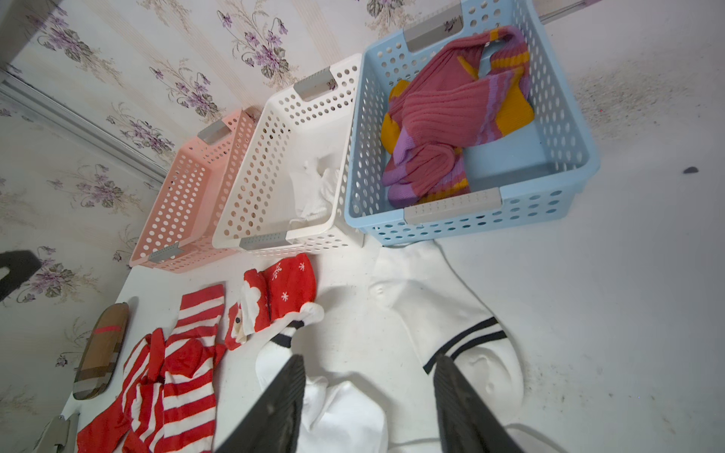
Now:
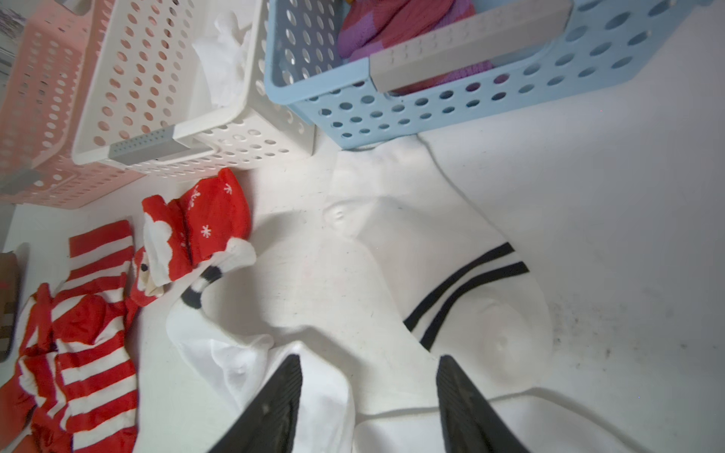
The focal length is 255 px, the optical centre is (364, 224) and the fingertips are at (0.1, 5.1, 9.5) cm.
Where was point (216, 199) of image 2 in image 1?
[292, 273]
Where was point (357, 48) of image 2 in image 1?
[395, 183]
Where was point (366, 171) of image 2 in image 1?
[399, 262]
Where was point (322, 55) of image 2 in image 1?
[373, 189]
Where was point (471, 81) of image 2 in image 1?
[462, 217]
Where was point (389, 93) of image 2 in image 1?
[414, 221]
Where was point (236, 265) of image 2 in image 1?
[312, 321]
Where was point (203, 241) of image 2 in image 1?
[282, 303]
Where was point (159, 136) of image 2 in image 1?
[276, 237]
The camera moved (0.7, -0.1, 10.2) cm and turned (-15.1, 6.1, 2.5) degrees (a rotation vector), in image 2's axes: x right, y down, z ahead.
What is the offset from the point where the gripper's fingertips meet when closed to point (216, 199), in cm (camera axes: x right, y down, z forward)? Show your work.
Same point in image 1: (292, 273)
Lens distortion: small
Without the rotation = (292, 273) rotated by (15.1, -6.1, -2.5) degrees = (264, 209)
Parallax in x = 264 - 216 = 48 px
Pixels from centre = 264 - 364 = -100 px
Depth = (focal length * move right - pixels from centre * move ahead) / parallax = (255 * 0.7 - (-100) * 10.2) / 48 = (178.5 - (-1020)) / 48 = 1198.5 / 48 = 25.0 cm
Right of the camera = (x - centre x) * depth / focal length = (216 - 364) * 25.0 / 255 = -14.5 cm
Down from the camera = (y - centre y) * depth / focal length = (199 - 224) * 25.0 / 255 = -2.5 cm
Offset = (right, down, depth) - fingertips = (-14.5, -2.5, 25.0) - (0.1, 5.1, 9.5) = (-14.6, -7.6, 15.5) cm
Between the fingers? no
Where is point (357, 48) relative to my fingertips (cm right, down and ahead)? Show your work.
Same point in image 1: (395, 183)
Lens distortion: small, but non-square pixels can throw off triangulation
Depth by eye ≈ 21.5 cm
Right of the camera ≈ -0.6 cm
Down from the camera ≈ -13.9 cm
Offset = (right, down, depth) - fingertips = (-0.6, -13.9, 21.5) - (0.1, 5.1, 9.5) = (-0.7, -19.0, 12.0) cm
Between the fingers? no
